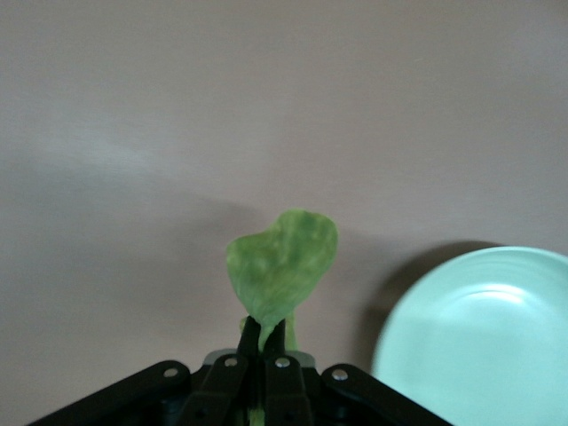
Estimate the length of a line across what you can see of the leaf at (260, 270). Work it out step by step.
Real size: about 4.4 cm
Opposite edges: (226, 256), (311, 291)
Size in pixels = sqrt((311 - 226)^2 + (291 - 256)^2) = 92 px
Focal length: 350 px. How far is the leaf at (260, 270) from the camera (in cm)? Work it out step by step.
Distance = focal length * real size / size in pixels = 350 * 4.4 / 92 = 16.7 cm
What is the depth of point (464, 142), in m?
0.28
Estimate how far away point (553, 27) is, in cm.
27.9
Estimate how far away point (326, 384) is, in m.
0.11
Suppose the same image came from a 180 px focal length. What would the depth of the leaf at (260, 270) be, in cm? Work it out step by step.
Distance = focal length * real size / size in pixels = 180 * 4.4 / 92 = 8.6 cm
